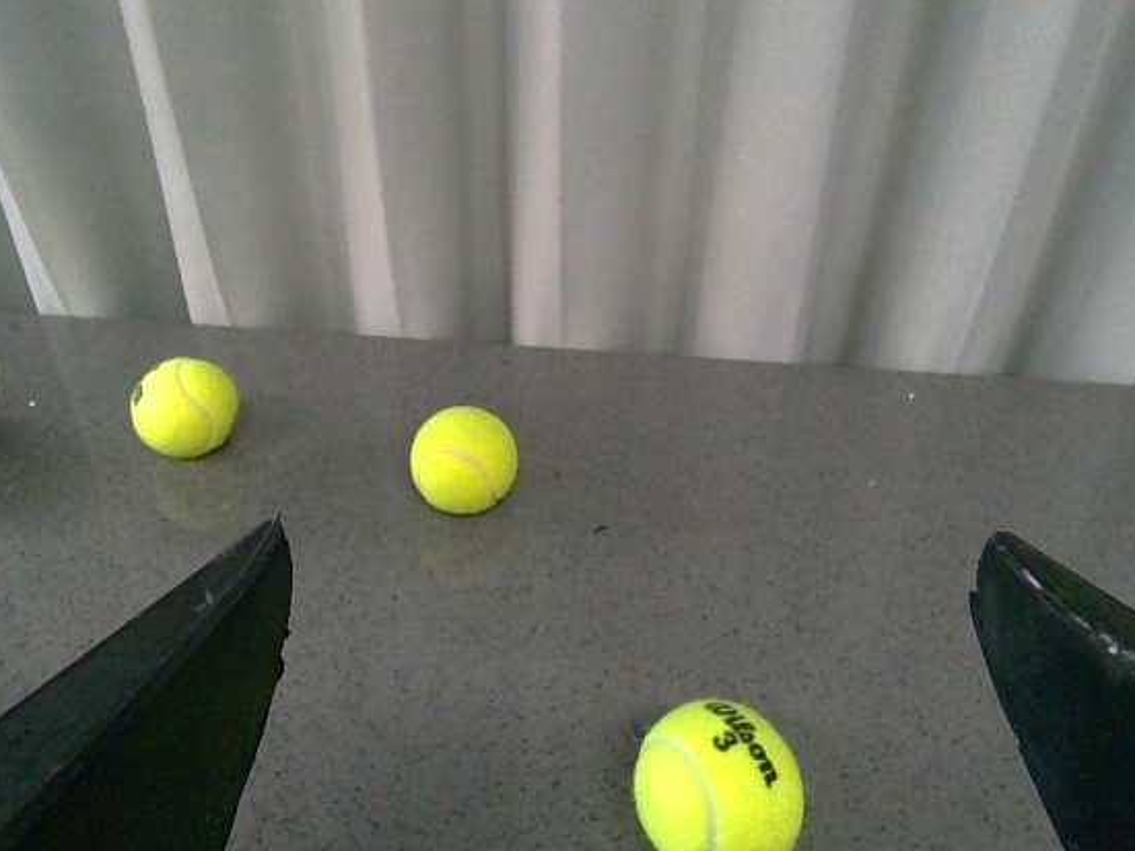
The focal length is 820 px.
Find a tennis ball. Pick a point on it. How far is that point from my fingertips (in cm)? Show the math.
Where the fingertips would meet: at (617, 550), depth: about 10.0 cm
Tennis ball: at (719, 788), depth: about 29.9 cm
Forward = object depth - fingertip depth = 29.9 - 10.0 = 19.9 cm
Right of the fingertips: about 5.3 cm
Down from the fingertips: about 13.2 cm
Total distance = sqrt(forward^2 + right^2 + down^2) = sqrt(19.9^2 + 5.3^2 + 13.2^2) = 24.5 cm
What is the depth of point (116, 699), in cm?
6.9
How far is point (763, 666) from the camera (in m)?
0.43
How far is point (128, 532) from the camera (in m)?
0.51
